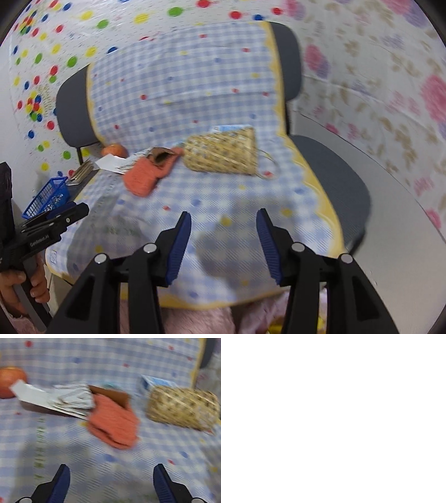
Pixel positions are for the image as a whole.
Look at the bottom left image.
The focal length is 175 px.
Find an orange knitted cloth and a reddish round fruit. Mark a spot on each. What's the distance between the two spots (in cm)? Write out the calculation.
Orange knitted cloth: pixel (113, 424), depth: about 23.8 cm
Reddish round fruit: pixel (7, 382), depth: about 29.9 cm
Difference across the image: about 22.7 cm
Depth difference = 29.9 - 23.8 = 6.1 cm
Straight-line distance = sqrt(difference across the image^2 + depth difference^2) = sqrt(22.7^2 + 6.1^2) = 23.5 cm
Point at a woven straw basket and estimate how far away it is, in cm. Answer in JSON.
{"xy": [183, 409], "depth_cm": 30.3}
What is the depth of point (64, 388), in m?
0.330
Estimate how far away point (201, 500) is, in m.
0.071
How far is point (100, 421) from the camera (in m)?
0.235
